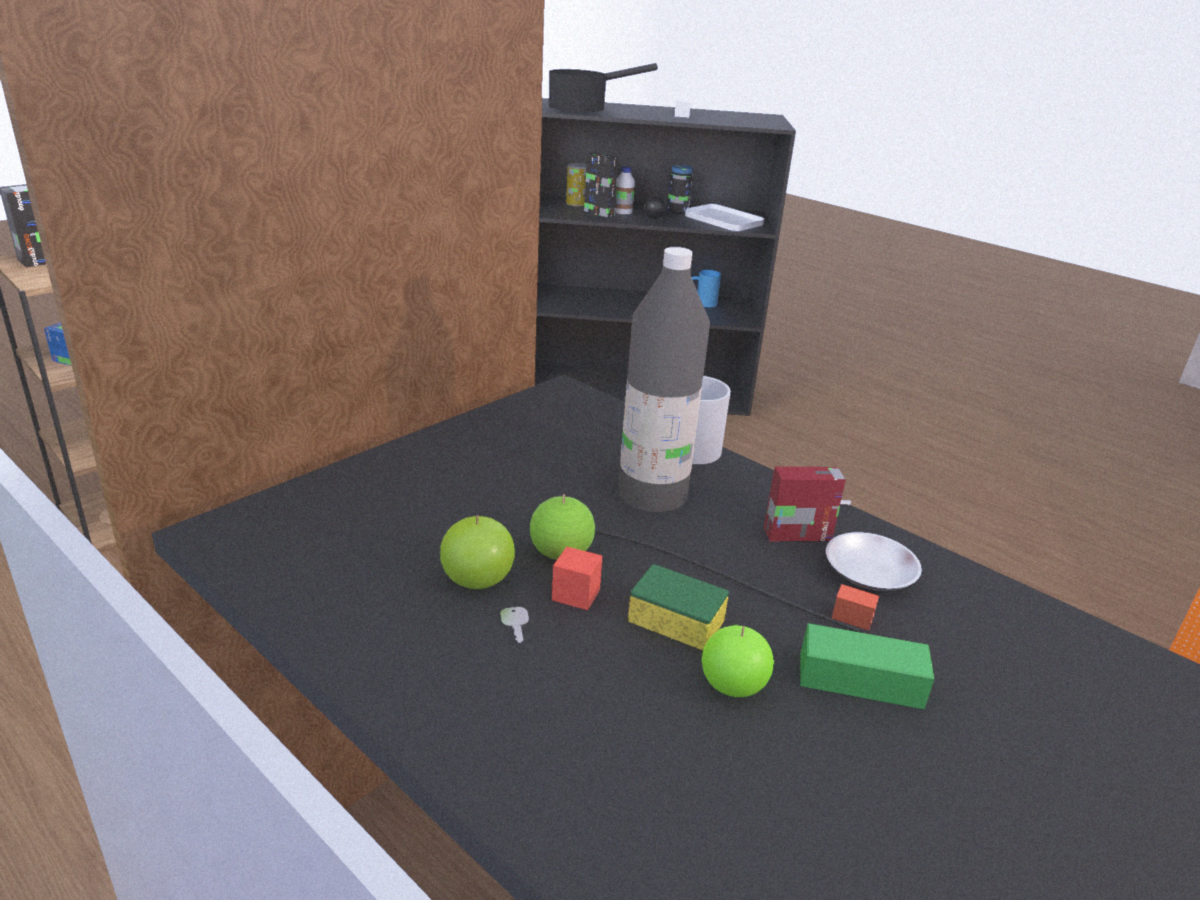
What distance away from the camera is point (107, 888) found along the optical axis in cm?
140.0

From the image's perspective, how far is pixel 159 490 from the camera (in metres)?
1.068

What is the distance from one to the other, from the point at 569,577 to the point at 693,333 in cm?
29.9

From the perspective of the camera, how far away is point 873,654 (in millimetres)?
832

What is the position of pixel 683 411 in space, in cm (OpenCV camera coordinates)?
(9.6, -4.4, 103.1)

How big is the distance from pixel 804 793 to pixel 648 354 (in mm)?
482

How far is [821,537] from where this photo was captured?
3.463 ft

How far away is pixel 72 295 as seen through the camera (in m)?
0.915

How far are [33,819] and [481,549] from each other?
1.141 metres

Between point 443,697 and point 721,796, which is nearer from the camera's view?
point 721,796

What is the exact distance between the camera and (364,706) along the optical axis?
79.1cm

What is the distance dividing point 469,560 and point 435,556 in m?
0.100

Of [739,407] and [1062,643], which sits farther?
[739,407]

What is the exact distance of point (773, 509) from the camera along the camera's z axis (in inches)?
40.85

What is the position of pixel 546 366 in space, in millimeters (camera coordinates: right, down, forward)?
(-190, -297, 3186)

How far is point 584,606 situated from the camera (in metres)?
0.921

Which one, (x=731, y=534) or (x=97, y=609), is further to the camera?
(x=731, y=534)
